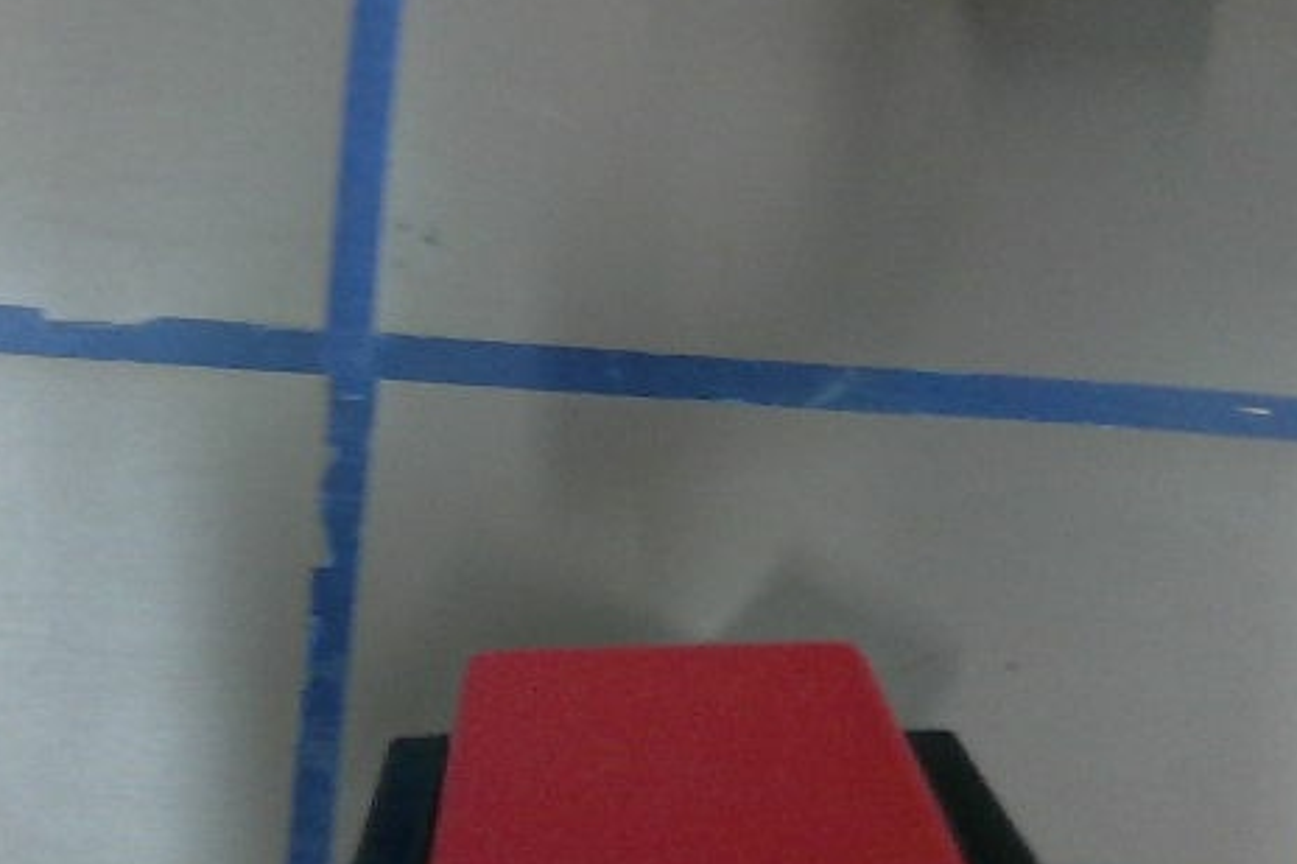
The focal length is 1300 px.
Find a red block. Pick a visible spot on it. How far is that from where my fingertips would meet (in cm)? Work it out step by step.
Where the fingertips would meet: pixel (667, 805), depth ~ 16.0 cm
Red block: pixel (680, 826), depth ~ 13.4 cm
Forward = object depth - fingertip depth = 13.4 - 16.0 = -2.6 cm
Right of the fingertips ~ -0.1 cm
Down from the fingertips ~ -0.7 cm
Distance = sqrt(forward**2 + right**2 + down**2) = sqrt((-2.6)**2 + (-0.1)**2 + (-0.7)**2) = 2.7 cm
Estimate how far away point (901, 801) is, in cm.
13.6
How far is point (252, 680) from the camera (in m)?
0.280
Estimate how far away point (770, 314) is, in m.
0.278
